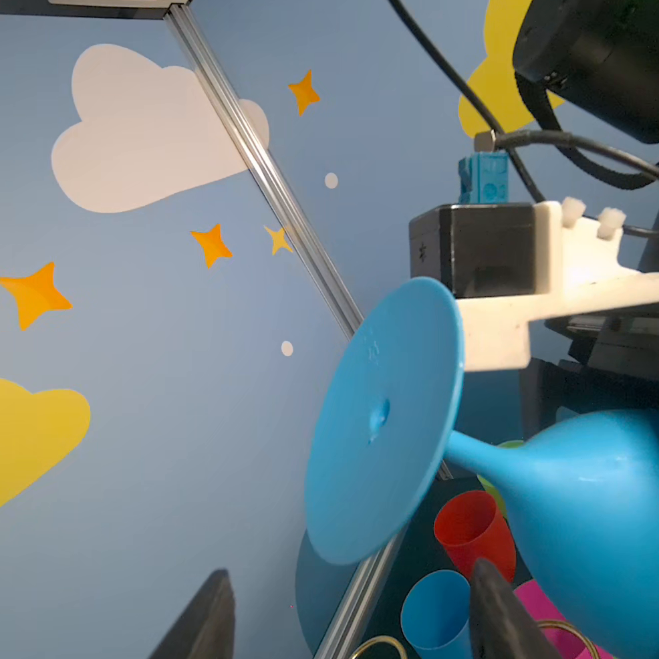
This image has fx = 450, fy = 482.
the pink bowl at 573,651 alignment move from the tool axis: Right 211 millimetres / down 344 millimetres.
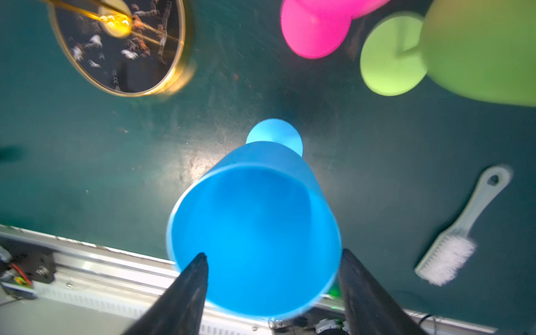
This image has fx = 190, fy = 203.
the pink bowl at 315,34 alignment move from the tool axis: Right 54 millimetres / up 104 millimetres.
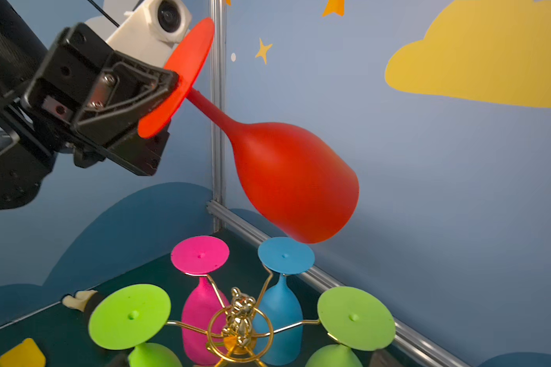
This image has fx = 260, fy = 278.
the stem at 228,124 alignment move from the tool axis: Left 9 millimetres / up 57 millimetres.
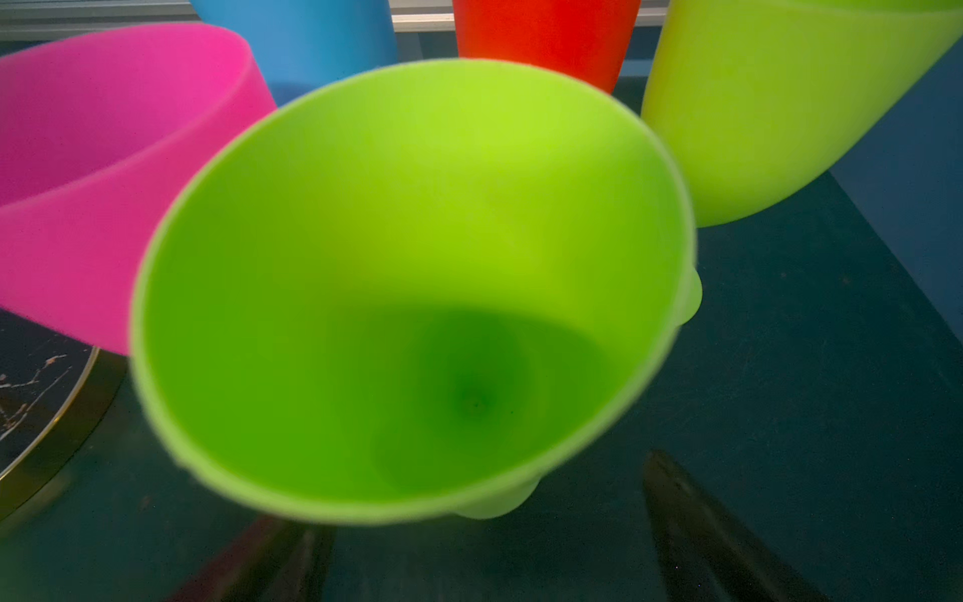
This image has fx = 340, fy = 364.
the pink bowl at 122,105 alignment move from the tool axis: Left 116 millimetres / up 84 millimetres.
